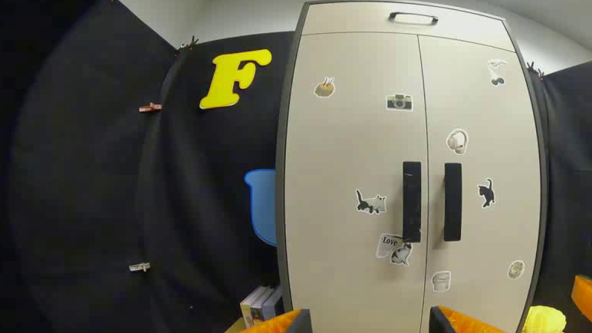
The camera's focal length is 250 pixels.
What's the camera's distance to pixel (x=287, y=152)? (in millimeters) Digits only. 454
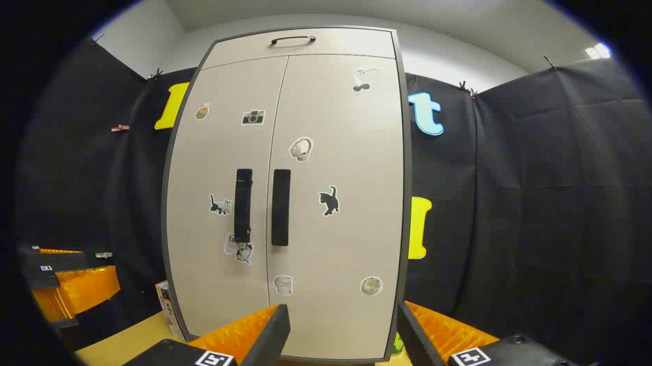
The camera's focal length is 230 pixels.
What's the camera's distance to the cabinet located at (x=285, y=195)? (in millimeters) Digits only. 372
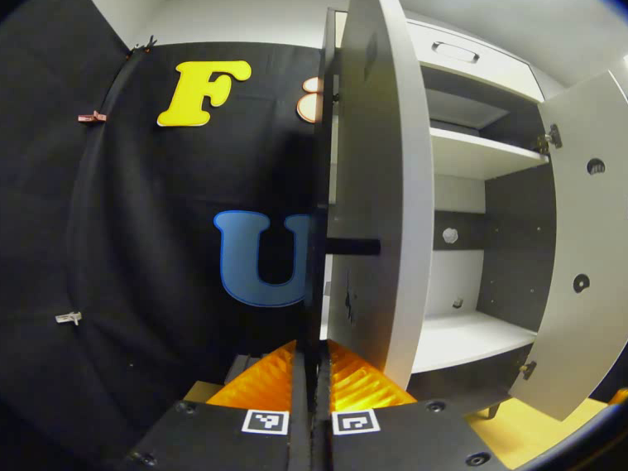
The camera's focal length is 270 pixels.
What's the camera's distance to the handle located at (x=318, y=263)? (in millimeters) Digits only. 103
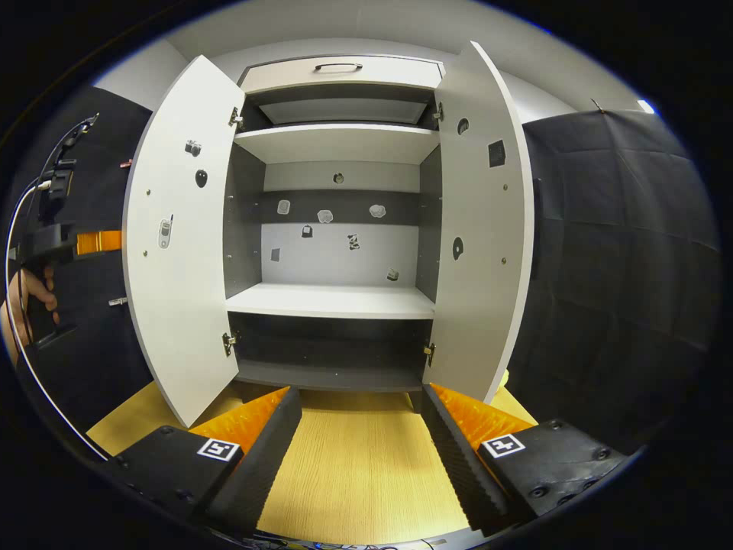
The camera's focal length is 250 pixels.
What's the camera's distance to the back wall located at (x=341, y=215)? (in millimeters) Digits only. 708
